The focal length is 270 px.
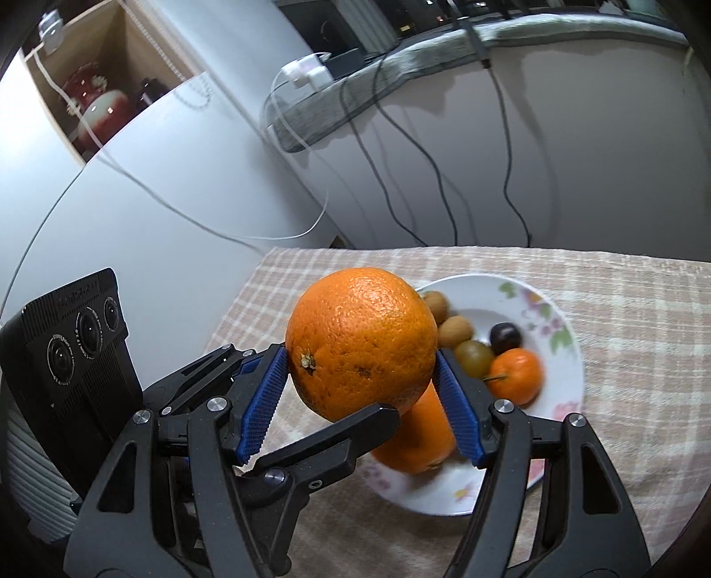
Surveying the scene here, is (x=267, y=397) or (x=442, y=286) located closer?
(x=267, y=397)

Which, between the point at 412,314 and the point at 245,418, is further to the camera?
the point at 412,314

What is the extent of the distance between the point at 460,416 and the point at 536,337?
115 millimetres

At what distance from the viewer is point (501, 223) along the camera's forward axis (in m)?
0.421

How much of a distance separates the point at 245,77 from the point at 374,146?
1.135 ft

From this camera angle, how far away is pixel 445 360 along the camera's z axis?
10.4cm

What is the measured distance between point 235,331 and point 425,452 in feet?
1.206

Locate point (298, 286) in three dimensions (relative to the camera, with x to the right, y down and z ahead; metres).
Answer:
(-0.084, 0.007, 0.389)

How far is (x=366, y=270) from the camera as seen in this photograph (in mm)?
119

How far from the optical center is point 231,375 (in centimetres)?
13.6

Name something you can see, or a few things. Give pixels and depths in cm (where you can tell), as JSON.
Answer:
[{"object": "mandarin", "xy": [515, 377], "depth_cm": 13.6}, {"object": "cabinet niche", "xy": [97, 98]}, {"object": "plate", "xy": [573, 356], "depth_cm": 12.3}, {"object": "green grape", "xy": [473, 356], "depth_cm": 16.5}, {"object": "dark round fruit", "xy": [505, 336], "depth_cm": 16.4}]

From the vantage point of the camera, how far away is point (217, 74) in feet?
1.269

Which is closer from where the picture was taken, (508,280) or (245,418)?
(245,418)

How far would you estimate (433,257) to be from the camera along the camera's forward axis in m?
0.288

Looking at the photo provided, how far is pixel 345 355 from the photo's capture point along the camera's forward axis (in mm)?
95

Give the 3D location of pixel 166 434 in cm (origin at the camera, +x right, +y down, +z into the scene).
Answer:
(-5.9, 4.8, 5.9)

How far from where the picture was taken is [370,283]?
0.357 feet

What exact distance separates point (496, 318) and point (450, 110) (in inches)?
11.33
